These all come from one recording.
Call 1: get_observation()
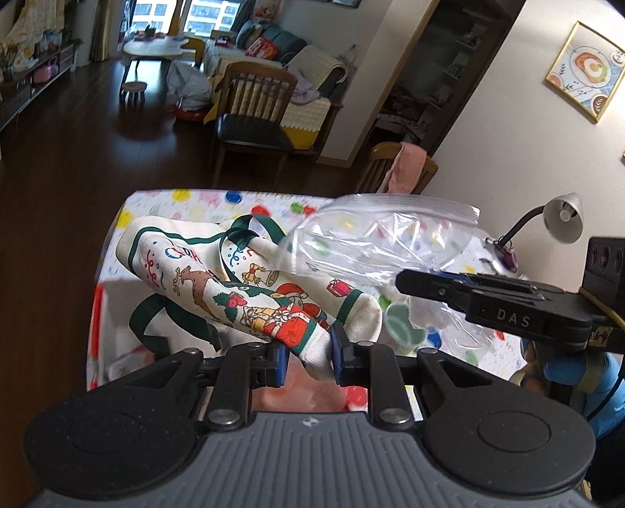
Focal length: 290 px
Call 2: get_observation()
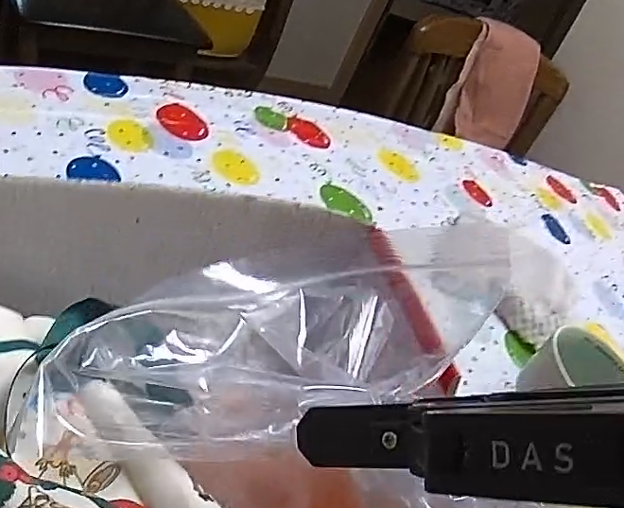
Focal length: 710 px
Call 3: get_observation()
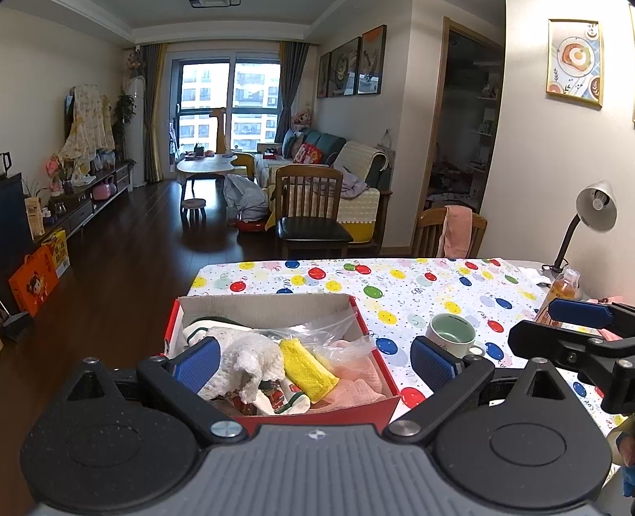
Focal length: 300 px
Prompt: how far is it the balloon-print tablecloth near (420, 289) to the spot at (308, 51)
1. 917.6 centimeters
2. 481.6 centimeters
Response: 2

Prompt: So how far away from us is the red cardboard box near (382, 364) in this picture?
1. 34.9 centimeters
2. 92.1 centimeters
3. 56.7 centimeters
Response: 1

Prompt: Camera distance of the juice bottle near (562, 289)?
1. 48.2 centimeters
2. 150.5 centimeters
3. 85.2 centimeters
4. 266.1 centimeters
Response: 1

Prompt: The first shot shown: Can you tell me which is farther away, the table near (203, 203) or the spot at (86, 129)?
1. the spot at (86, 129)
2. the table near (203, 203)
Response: 1

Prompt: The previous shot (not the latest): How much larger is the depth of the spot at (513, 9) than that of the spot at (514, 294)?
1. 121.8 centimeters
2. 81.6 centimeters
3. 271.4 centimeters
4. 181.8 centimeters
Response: 3

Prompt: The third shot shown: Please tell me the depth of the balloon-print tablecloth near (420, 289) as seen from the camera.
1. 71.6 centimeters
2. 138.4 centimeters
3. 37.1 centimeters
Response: 1

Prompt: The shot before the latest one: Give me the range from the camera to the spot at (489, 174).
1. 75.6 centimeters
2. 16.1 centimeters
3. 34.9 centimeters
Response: 1

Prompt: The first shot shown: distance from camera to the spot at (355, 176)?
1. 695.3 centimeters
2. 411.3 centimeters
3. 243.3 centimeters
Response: 3

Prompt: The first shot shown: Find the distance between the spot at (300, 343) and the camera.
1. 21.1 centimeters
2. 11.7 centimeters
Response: 2

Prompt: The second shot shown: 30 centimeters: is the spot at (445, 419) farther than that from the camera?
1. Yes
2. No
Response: 2

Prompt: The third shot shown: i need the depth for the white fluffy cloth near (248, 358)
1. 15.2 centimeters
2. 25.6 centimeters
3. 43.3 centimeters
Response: 2

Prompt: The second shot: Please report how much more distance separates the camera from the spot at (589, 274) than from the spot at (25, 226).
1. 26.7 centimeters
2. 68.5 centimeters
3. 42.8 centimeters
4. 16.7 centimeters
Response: 3

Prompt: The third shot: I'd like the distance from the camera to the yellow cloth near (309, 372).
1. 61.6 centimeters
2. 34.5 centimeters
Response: 2

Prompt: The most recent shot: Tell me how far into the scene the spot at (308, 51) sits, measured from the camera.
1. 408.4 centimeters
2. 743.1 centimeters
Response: 1

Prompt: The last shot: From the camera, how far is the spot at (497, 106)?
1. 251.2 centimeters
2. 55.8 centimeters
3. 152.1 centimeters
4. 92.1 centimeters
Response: 1

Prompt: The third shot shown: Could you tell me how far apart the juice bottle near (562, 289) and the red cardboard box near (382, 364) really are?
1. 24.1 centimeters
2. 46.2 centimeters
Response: 2

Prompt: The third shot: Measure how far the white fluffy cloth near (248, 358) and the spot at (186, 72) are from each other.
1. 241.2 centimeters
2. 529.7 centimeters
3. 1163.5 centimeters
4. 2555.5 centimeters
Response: 2

